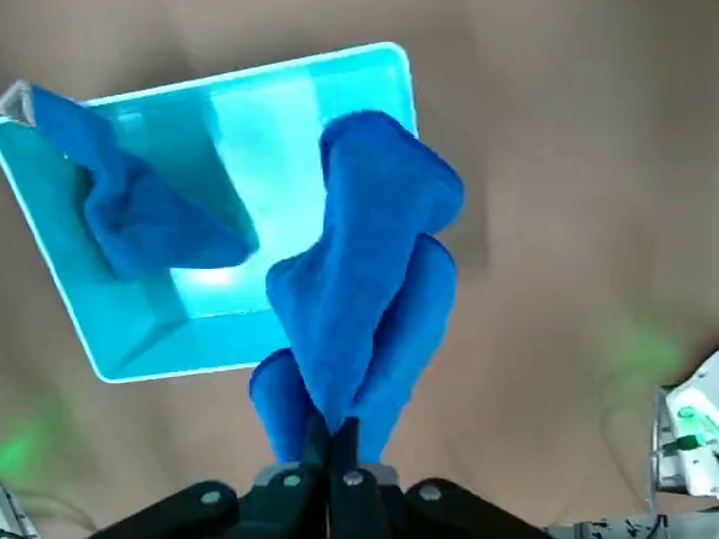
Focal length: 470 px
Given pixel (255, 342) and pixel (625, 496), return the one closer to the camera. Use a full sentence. Between pixel (255, 342) and pixel (625, 496), the lens is nearest to pixel (255, 342).
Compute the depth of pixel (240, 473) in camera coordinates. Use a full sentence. The distance from the camera to pixel (240, 473) is 592 mm.
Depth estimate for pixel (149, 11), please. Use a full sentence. The scene depth at pixel (149, 11) is 403 mm.
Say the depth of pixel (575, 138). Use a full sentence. Pixel (575, 138) has a depth from the camera of 426 mm.
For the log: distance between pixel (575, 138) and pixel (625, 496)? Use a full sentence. As the crow flies, pixel (575, 138) to pixel (625, 496) is 459 mm.
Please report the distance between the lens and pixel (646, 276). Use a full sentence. Along the camera's viewing axis, pixel (646, 276) is 471 mm out.
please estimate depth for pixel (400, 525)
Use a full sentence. The z-distance from the camera to pixel (400, 525) is 99 mm.
